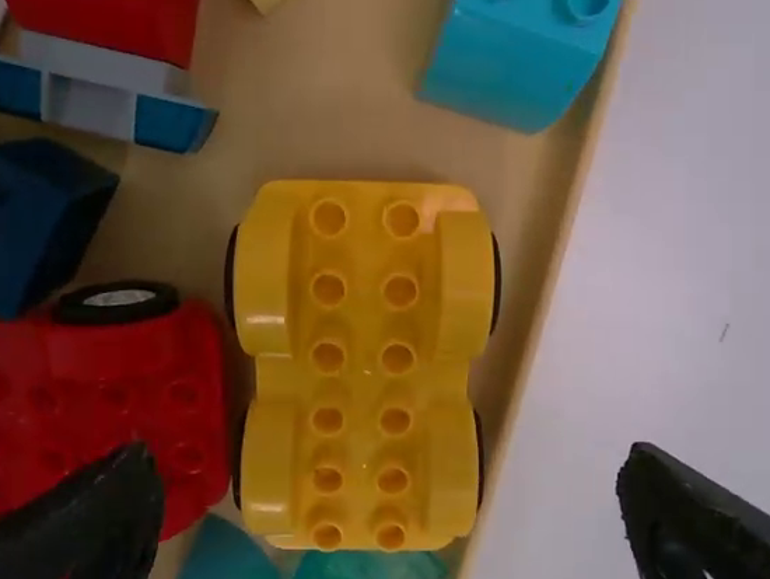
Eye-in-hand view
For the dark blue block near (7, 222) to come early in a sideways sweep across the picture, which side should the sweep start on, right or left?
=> left
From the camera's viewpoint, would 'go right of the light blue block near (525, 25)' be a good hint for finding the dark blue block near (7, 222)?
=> no
